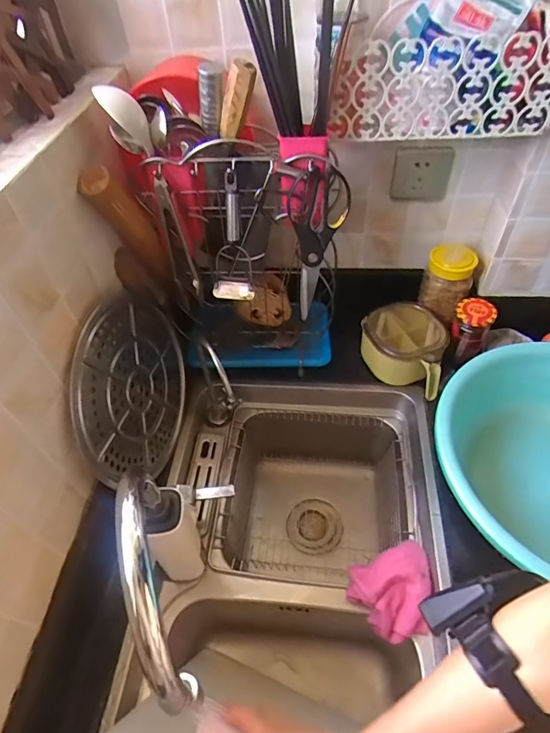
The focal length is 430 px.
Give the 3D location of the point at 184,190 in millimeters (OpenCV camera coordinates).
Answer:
(-124, -242, 597)

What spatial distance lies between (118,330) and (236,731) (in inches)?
18.96

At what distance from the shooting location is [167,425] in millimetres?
725

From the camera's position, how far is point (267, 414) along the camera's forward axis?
829mm

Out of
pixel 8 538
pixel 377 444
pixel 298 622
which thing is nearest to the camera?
pixel 8 538

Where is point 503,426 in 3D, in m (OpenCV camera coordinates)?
(0.370, 0.097, 0.705)

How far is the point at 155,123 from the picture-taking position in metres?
0.544

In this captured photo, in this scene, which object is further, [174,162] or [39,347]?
[174,162]

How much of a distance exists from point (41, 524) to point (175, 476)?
0.816 ft

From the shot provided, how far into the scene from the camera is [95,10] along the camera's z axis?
60.5 cm

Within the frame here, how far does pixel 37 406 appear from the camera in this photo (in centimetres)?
46.8

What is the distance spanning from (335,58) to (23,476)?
58.3 centimetres

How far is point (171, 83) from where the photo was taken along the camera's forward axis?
53.3cm

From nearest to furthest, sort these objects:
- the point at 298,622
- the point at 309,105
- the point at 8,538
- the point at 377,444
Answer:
the point at 8,538
the point at 309,105
the point at 298,622
the point at 377,444

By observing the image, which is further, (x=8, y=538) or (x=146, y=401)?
(x=146, y=401)

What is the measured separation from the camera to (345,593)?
61.3 centimetres

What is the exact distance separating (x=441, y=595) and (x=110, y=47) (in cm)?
82.2

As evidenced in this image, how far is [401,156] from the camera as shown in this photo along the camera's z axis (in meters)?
0.677

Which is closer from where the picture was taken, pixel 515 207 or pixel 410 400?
pixel 515 207

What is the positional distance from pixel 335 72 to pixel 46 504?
0.617m

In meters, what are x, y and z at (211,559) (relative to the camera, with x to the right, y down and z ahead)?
(-0.098, 0.300, 0.677)

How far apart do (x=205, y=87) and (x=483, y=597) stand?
24.63 inches

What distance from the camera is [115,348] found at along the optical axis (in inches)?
23.41
